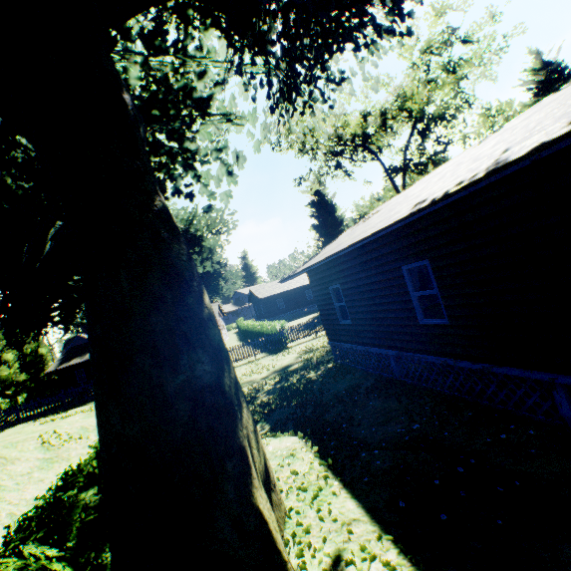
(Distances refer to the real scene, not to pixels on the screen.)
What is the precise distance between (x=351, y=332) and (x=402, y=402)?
4080mm

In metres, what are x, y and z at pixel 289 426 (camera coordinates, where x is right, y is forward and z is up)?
(0.12, 9.47, -4.19)

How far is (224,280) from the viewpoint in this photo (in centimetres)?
6254

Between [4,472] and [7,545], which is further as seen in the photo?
[4,472]

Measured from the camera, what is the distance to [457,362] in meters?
7.41

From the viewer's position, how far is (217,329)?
4496mm

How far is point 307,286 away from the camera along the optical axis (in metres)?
51.9

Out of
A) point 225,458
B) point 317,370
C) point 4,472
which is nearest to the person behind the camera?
point 225,458

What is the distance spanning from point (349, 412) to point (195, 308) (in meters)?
6.74

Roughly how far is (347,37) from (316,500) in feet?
36.7

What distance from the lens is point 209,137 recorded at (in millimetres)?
11298

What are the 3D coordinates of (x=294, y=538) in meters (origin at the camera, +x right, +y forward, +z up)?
(0.12, 4.32, -3.45)

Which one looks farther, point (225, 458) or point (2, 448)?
point (2, 448)

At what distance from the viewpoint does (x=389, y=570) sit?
11.5 ft

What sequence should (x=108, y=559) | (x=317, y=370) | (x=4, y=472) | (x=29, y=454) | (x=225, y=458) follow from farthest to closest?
(x=317, y=370), (x=29, y=454), (x=4, y=472), (x=108, y=559), (x=225, y=458)

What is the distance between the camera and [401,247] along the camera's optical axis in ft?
27.3

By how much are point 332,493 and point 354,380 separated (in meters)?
6.93

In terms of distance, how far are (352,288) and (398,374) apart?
3.23m

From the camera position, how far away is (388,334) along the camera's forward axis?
10.1 meters

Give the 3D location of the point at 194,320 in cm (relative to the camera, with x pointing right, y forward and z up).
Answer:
(-114, 401, -44)

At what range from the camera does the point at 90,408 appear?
15.9 metres

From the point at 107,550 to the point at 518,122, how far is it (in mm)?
12190
